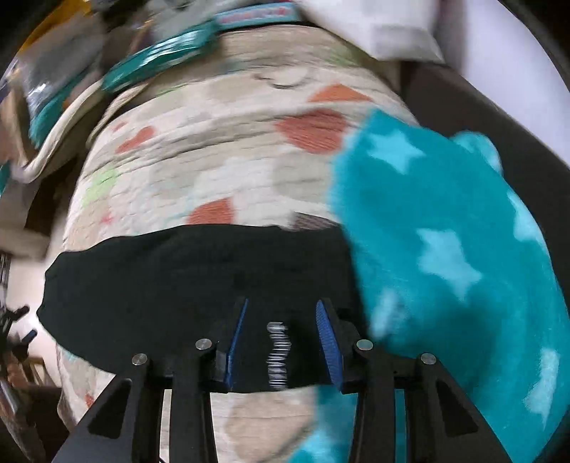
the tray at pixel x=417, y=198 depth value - tray not visible
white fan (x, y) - not found
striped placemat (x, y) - can't see any striped placemat
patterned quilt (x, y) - x=227, y=149
